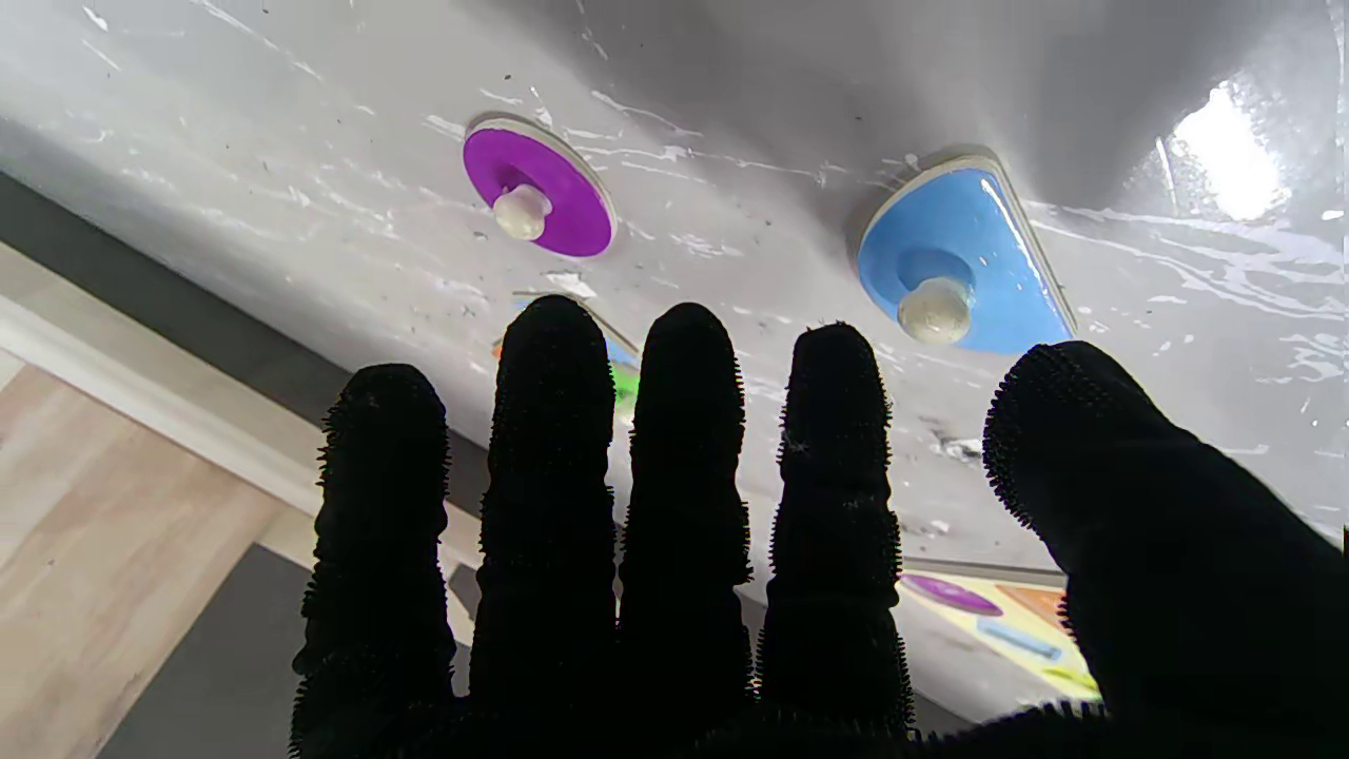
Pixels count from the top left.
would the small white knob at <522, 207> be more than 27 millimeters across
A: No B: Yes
A
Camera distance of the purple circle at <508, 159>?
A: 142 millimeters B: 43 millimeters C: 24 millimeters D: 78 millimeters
A
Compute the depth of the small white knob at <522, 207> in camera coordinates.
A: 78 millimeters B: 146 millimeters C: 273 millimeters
B
